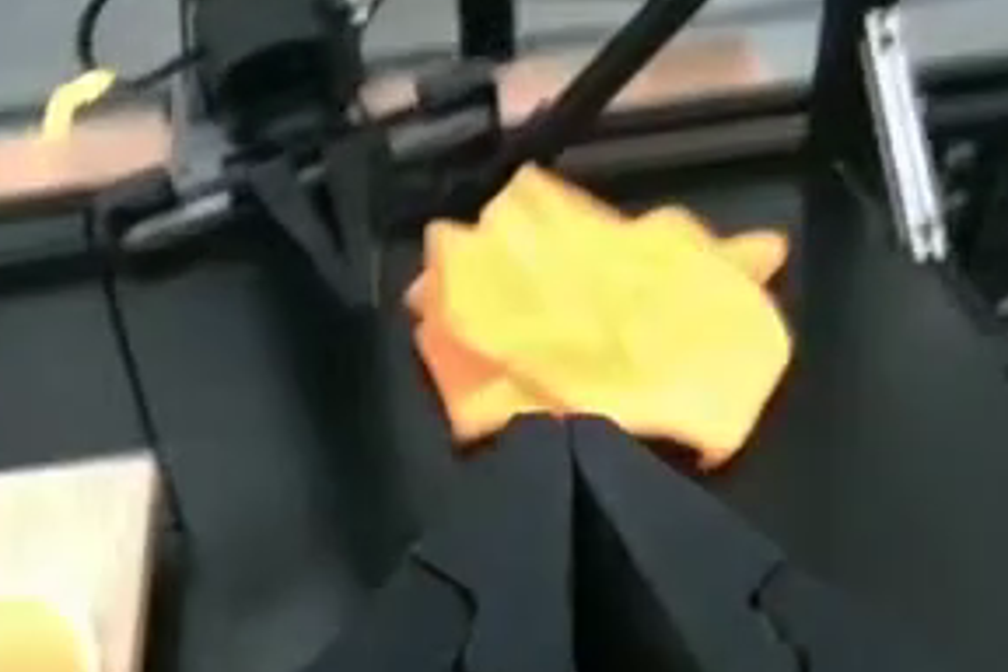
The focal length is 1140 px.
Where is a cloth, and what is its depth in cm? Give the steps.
Pixel: (596, 313)
Opposite edges: (407, 295), (790, 333)
Apparent size = sqrt((790 - 407)^2 + (333 - 295)^2) = 385 px
Actual size: about 21.3 cm
Distance = focal length * actual size / apparent size = 1140 * 21.3 / 385 = 63.1 cm
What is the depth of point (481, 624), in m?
0.068
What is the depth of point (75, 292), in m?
0.715
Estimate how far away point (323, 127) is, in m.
0.512
